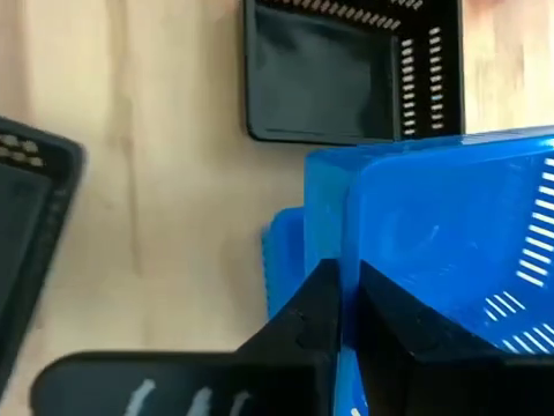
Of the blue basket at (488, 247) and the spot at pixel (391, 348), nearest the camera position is the spot at pixel (391, 348).
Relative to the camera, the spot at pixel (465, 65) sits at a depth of 32.9 cm.
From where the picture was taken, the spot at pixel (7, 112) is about 19.6 cm away.
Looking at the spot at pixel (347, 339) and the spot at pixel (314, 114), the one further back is the spot at pixel (314, 114).
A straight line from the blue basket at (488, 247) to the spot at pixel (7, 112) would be 24.7 cm long.
